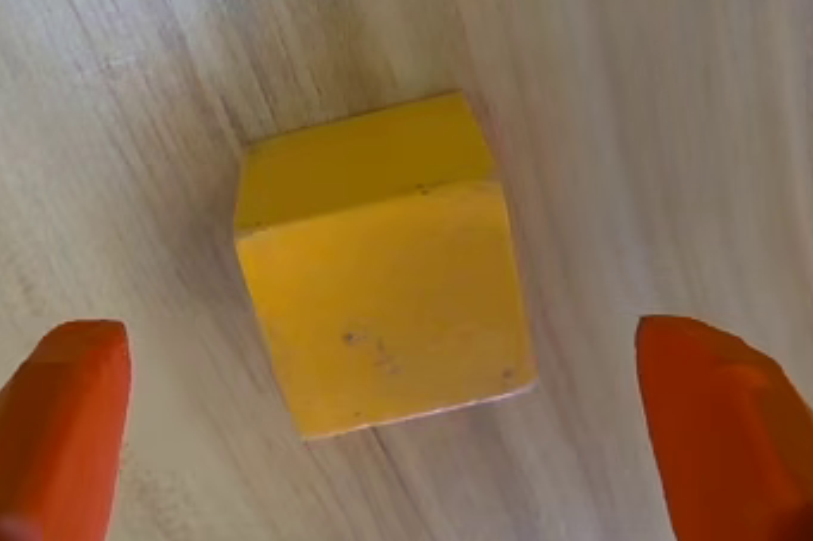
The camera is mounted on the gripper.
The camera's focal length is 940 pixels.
What's the grasp width for the yellow cube? Use mm.
40mm
What's the camera depth reading for the yellow cube? Use mm.
140mm
